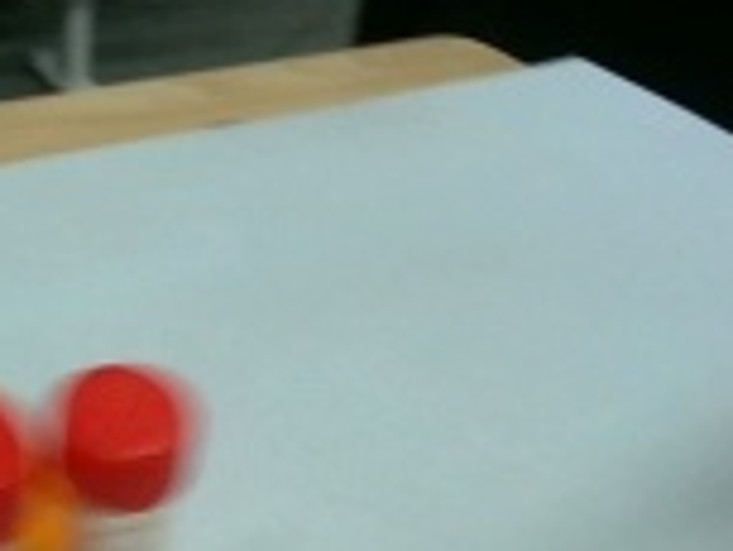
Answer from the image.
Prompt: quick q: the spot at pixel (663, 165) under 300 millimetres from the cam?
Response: No.

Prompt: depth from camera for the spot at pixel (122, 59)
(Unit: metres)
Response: 2.091 metres.

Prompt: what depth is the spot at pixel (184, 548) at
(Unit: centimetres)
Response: 28.3 centimetres.

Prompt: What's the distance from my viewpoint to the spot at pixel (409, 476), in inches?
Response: 12.8 inches.

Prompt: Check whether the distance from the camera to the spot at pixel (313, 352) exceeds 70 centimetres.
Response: No.

